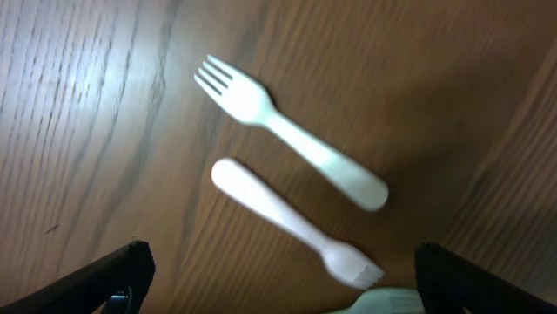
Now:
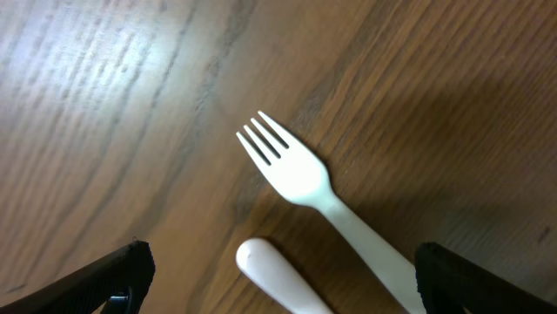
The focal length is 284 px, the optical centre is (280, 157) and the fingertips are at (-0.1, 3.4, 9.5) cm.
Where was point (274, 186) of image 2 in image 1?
[229, 112]
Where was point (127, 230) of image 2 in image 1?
[126, 168]
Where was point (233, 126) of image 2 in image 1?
[190, 70]
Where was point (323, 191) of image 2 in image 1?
[268, 110]
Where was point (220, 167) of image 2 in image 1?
[186, 105]
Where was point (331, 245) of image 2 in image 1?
[286, 157]
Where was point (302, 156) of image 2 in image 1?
[244, 84]
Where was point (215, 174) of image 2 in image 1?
[183, 113]
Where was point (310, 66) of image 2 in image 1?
[240, 15]
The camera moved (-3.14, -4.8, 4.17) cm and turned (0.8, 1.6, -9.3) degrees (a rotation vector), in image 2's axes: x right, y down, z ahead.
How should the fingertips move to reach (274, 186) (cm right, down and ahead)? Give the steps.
Match in image 1: (229, 112)
Lens distortion: small
Without the rotation = (229, 112) rotated by (-0.8, -1.6, 9.3) degrees = (229, 108)
Disparity in y = 108 - 186 = -78 px
Pixels from centre = 108 - 157 = -49 px
Depth = (focal length * move down - pixels from centre * move ahead) / disparity = (284 * (-4.8) - (-49) * 4.17) / (-78) = (-1363.2 - (-204.33)) / (-78) = -1158.87 / (-78) = 14.9 cm
Right of the camera = (x - centre x) * depth / focal length = (274 - 280) * 14.9 / 284 = -0.3 cm
Down from the camera = (y - centre y) * depth / focal length = (186 - 157) * 14.9 / 284 = 1.5 cm
From the fingertips = (right, down, depth) - fingertips = (-0.3, 1.5, 14.9) - (-0.1, 3.4, 9.5) = (-0.2, -1.9, 5.4) cm
Between the fingers? no
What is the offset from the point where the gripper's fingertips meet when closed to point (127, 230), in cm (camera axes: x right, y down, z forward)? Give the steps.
Match in image 1: (126, 168)
Lens distortion: small
Without the rotation = (126, 168) rotated by (-0.8, -1.6, 9.3) degrees = (116, 146)
Disparity in y = 146 - 230 = -84 px
Pixels from centre = 146 - 157 = -11 px
Depth = (focal length * move down - pixels from centre * move ahead) / disparity = (284 * (-4.8) - (-11) * 4.17) / (-84) = (-1363.2 - (-45.87)) / (-84) = -1317.33 / (-84) = 15.7 cm
Right of the camera = (x - centre x) * depth / focal length = (127 - 280) * 15.7 / 284 = -8.5 cm
Down from the camera = (y - centre y) * depth / focal length = (230 - 157) * 15.7 / 284 = 4.0 cm
From the fingertips = (right, down, depth) - fingertips = (-8.5, 4.0, 15.7) - (-0.1, 3.4, 9.5) = (-8.4, 0.6, 6.2) cm
Between the fingers? no
